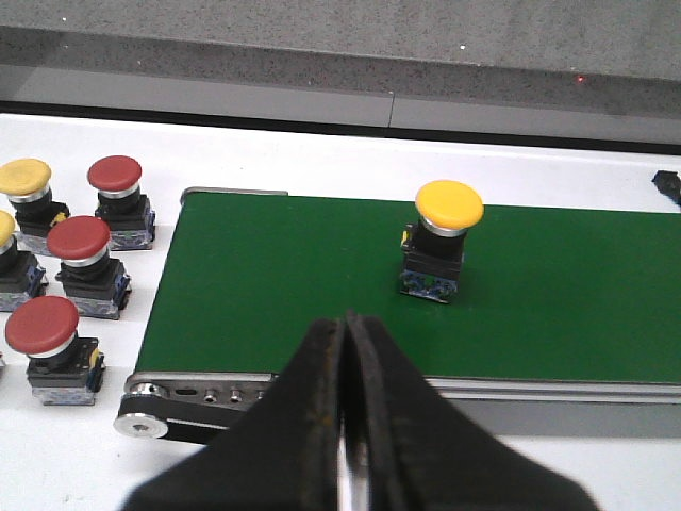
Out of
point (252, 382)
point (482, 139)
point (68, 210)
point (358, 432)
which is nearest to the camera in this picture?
point (358, 432)

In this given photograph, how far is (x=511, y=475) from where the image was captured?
6.1 cm

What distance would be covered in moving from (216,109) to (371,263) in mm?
296

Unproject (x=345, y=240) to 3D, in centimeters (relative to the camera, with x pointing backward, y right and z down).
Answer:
(-36.9, 0.3, 0.6)

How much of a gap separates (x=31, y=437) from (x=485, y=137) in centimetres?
49.6

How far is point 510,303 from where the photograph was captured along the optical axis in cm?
33.9

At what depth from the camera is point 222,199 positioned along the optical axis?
385 mm

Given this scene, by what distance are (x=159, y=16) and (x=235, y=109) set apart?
113 millimetres

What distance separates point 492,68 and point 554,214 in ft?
0.59

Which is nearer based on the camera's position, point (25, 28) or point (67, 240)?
point (67, 240)

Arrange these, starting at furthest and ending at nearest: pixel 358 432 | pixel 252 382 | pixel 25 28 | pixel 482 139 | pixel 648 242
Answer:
1. pixel 482 139
2. pixel 25 28
3. pixel 648 242
4. pixel 252 382
5. pixel 358 432

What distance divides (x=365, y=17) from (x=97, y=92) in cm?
29.1

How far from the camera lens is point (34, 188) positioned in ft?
1.23

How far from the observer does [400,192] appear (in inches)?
20.20

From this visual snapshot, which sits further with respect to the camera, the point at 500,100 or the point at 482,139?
the point at 482,139

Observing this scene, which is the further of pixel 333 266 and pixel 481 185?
pixel 481 185

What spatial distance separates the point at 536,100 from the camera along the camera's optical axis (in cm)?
54.3

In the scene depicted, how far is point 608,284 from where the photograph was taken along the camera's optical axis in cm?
35.8

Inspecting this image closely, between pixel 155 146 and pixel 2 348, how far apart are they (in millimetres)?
241

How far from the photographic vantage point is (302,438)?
0.224 feet

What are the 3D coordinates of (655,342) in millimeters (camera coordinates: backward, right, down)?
(-327, 195, 68)

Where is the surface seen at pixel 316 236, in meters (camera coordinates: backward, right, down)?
(-0.368, -0.018, 0.004)

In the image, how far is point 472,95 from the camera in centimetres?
53.5
